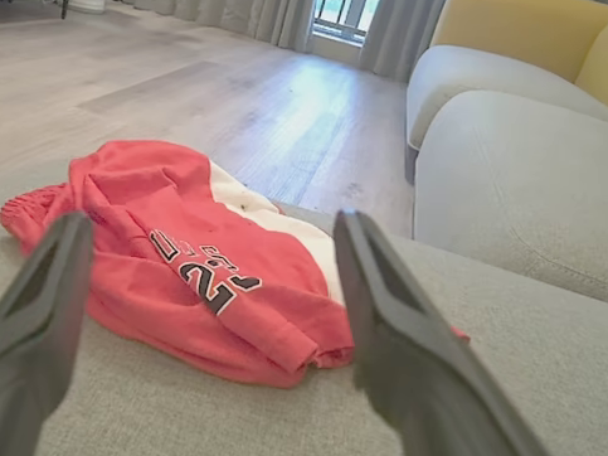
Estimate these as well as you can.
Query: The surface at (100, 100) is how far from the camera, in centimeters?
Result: 184.0cm
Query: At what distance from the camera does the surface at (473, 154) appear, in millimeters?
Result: 1100mm
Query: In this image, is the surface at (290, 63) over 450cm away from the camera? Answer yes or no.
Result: no
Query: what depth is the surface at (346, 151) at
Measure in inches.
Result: 81.5in
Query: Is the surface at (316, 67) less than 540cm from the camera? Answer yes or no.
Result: yes
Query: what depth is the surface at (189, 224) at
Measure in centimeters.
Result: 35.4cm
